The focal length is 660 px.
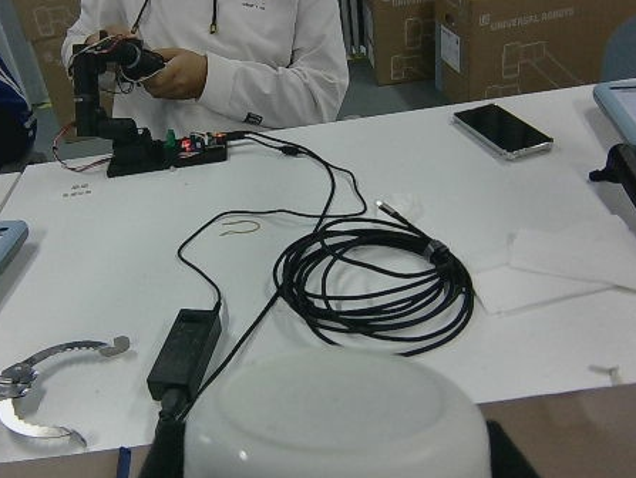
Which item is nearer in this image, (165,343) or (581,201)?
(165,343)

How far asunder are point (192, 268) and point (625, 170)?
557 millimetres

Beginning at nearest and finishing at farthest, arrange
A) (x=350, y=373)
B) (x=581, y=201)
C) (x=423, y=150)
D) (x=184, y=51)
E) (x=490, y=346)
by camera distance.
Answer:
(x=350, y=373) → (x=490, y=346) → (x=581, y=201) → (x=423, y=150) → (x=184, y=51)

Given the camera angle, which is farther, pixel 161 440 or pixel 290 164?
pixel 290 164

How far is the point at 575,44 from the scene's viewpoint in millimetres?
2525

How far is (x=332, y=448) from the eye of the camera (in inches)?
4.35

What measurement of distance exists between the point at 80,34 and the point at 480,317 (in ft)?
3.42

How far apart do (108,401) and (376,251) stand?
1.163ft

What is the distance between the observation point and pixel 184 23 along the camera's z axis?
1263 millimetres

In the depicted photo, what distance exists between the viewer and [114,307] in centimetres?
78.5

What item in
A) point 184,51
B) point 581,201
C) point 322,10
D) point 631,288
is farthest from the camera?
point 322,10

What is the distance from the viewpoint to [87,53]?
3.379ft

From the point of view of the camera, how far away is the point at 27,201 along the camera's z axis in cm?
101.9

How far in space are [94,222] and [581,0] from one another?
7.012ft

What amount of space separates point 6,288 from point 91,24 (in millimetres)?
703

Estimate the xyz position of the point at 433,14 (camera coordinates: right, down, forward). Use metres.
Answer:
(0.487, -0.950, 2.805)

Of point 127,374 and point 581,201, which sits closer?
point 127,374

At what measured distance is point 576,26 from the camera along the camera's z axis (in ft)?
8.16

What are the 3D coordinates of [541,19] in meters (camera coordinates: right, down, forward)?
(0.816, -0.805, 2.446)

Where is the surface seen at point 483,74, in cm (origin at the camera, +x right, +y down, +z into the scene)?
(62.4, -62.4, 253.0)

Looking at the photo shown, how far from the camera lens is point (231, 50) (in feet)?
4.15

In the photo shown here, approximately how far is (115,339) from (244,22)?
2.501 ft

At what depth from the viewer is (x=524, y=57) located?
8.269 feet
